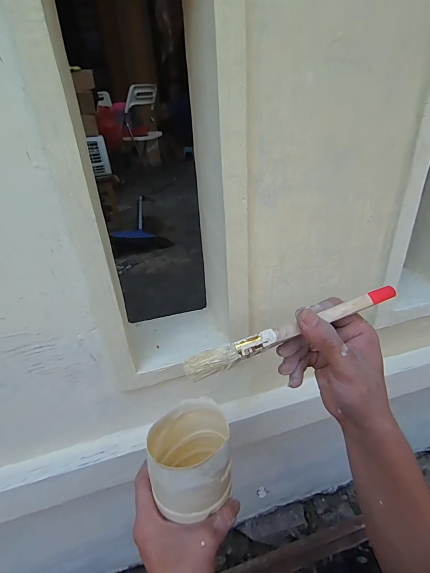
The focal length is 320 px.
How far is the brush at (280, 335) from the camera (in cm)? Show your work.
Edges: (184, 371), (396, 295)
Real size parallel to the image plane ≈ 18.8 cm
Size in pixels = sqrt((396 - 184)^2 + (371 - 295)^2) = 225 px
Depth = focal length * real size / size in pixels = 320 * 18.8 / 225 = 26.7 cm
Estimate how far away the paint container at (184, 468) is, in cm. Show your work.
Edges: (189, 399), (189, 524)
Real size parallel to the image plane ≈ 13.2 cm
Size in pixels = 524 - 399 = 125 px
Depth = focal length * real size / size in pixels = 320 * 13.2 / 125 = 33.8 cm
